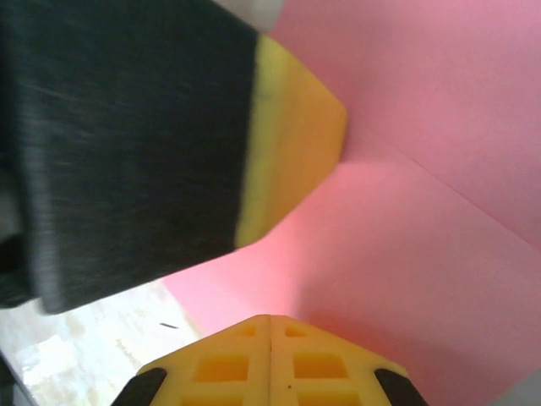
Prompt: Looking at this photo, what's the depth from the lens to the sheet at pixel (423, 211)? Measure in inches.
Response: 3.1

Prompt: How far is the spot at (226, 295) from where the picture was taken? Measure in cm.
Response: 11.7

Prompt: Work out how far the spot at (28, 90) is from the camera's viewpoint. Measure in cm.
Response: 3.5

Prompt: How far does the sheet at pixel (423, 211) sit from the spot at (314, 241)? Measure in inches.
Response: 1.2

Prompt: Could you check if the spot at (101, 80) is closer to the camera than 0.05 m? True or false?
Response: True.

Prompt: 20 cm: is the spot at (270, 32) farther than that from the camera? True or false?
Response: False.

